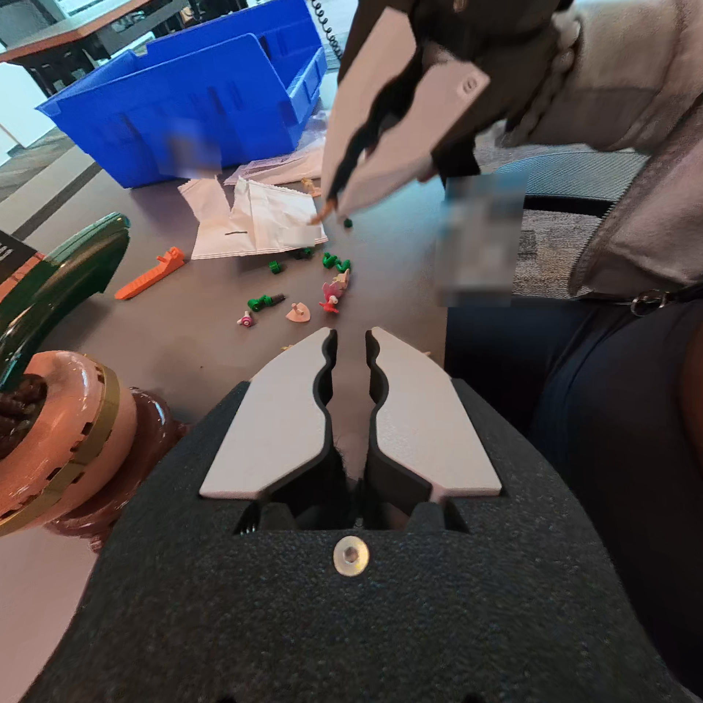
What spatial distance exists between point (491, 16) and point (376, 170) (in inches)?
3.11

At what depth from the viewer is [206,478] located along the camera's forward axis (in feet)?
0.218

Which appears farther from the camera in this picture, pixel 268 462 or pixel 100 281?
pixel 100 281

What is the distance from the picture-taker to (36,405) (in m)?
0.131

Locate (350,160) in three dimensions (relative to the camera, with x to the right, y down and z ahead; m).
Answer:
(0.000, -0.101, 0.156)

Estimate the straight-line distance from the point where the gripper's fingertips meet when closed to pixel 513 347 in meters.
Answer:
0.224

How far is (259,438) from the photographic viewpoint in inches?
2.98

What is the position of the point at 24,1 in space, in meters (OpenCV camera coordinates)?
(-2.151, -2.303, 1.939)

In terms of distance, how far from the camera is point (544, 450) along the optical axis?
0.245 metres

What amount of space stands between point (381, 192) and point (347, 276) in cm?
7.5

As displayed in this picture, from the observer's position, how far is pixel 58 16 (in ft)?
11.606

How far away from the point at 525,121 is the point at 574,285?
0.593 ft

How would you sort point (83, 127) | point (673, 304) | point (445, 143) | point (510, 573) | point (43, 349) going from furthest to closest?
1. point (83, 127)
2. point (43, 349)
3. point (673, 304)
4. point (445, 143)
5. point (510, 573)

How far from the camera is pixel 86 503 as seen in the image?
0.483 feet

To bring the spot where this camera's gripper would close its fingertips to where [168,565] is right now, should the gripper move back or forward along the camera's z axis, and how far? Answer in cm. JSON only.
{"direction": "back", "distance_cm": 9.2}

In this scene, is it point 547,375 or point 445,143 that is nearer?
point 445,143

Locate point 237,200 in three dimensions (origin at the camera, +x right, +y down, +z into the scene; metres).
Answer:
(-0.102, -0.134, 0.262)

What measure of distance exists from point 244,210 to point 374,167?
15.4 centimetres

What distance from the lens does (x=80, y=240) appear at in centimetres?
11.9

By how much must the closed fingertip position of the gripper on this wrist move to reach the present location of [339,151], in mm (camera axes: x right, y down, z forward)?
(-6, -95, 8)

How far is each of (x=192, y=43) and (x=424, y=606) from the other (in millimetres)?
657

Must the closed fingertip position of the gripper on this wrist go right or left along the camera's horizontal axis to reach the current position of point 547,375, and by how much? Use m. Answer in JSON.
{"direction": "right", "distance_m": 0.184}

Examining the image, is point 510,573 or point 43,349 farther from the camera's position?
point 43,349

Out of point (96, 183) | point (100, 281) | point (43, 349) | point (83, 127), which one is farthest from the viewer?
point (96, 183)

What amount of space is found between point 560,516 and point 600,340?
0.912 ft

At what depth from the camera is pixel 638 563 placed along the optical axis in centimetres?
16.7

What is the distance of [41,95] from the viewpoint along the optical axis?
360.5 centimetres
